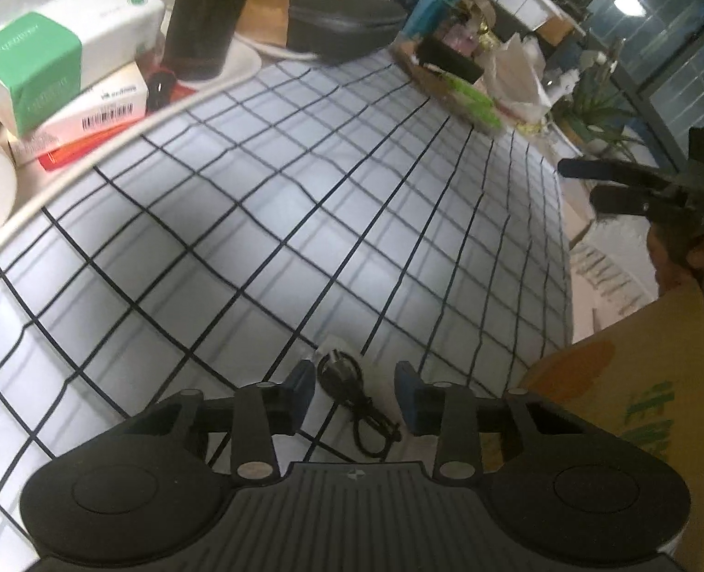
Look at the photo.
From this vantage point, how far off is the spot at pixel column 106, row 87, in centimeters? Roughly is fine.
About 16 cm.
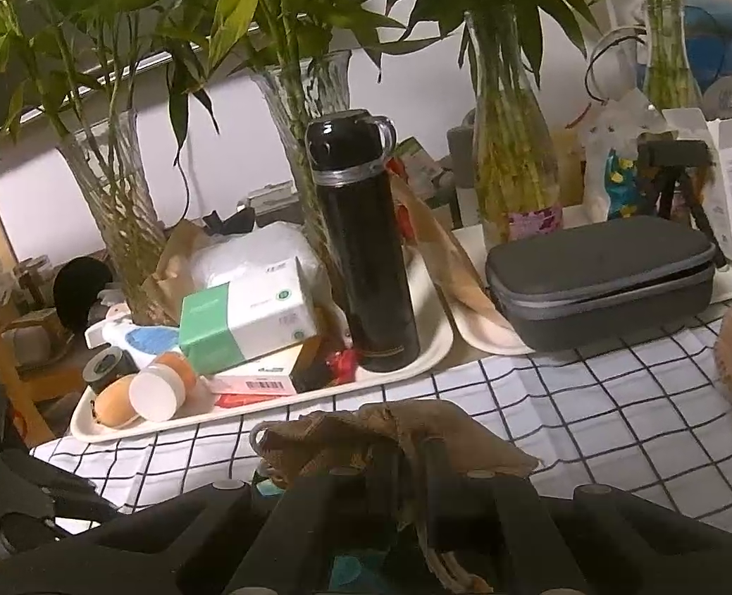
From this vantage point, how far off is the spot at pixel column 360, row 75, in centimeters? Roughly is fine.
About 101 cm.
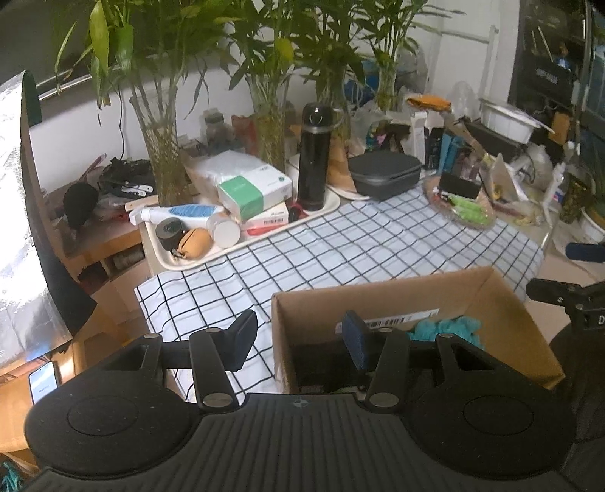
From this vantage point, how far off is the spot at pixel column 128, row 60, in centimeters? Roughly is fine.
About 28 cm.
